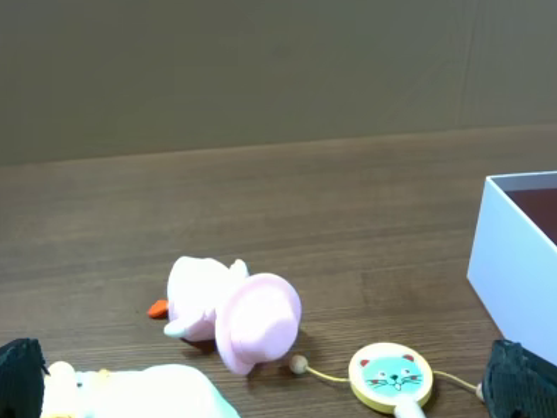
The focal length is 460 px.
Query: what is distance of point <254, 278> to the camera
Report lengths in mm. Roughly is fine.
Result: 291
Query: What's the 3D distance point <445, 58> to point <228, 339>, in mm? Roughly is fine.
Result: 467
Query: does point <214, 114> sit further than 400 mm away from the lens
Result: yes
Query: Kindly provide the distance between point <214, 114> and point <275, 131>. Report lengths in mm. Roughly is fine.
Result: 84
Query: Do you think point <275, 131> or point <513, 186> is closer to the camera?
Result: point <513, 186>
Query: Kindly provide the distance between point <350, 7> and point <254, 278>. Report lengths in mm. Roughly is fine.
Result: 388
